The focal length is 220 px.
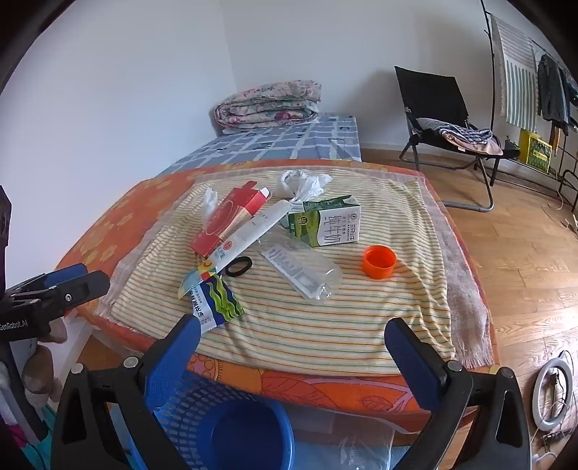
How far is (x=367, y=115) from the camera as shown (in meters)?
1.515

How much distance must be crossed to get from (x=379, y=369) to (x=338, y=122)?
150.1 cm

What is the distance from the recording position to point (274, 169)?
586mm

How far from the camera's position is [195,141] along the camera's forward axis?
1.236 metres

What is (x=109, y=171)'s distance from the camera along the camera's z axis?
697 mm

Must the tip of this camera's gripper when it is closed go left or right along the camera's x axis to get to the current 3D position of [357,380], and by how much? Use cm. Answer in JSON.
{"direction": "right", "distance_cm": 6.9}

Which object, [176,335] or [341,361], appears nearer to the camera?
[176,335]

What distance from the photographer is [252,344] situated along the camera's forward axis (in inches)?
9.46

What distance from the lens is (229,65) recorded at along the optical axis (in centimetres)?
138.2

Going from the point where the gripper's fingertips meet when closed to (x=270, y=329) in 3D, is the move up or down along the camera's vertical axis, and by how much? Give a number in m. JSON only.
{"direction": "down", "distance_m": 0.057}

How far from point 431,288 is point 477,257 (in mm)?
716

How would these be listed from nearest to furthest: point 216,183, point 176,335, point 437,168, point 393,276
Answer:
point 176,335
point 393,276
point 216,183
point 437,168

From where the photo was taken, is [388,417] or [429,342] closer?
[388,417]

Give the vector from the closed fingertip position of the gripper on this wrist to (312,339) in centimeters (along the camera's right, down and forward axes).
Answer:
(2.3, 6.4, 11.0)

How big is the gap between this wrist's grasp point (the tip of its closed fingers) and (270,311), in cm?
14.9

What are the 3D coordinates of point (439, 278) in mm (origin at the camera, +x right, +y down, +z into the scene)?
(212, 40, 266)

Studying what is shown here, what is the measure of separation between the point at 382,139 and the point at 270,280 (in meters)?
1.839

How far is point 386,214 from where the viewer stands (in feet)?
1.282

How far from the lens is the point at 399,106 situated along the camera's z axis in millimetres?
1370

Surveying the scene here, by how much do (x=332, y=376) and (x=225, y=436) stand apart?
385 millimetres

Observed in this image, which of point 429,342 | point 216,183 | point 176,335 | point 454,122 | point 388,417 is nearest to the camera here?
point 176,335

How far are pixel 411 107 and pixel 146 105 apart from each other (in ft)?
5.305

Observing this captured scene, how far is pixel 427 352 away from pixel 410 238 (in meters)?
0.307

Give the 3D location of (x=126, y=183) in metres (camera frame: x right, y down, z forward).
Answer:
(-0.781, -0.324, 0.806)

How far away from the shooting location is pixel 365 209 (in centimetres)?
40.7

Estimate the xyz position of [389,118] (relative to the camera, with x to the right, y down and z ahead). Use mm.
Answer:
(815, -1097, 1471)

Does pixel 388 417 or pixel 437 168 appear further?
pixel 437 168
